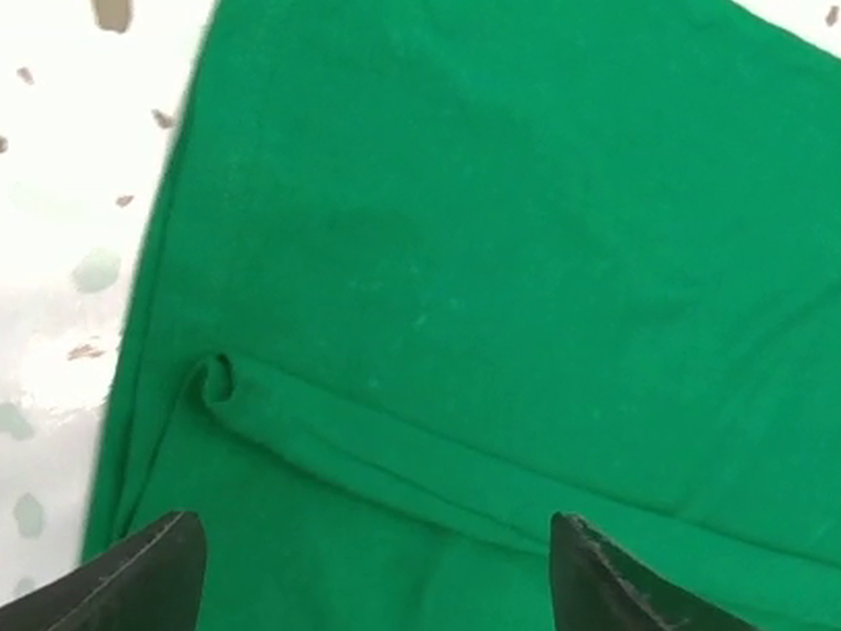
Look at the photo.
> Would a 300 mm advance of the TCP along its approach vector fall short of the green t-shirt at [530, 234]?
no
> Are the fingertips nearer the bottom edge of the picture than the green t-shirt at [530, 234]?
yes
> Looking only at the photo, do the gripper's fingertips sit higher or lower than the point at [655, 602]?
higher
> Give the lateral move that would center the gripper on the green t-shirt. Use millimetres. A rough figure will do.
49 mm right
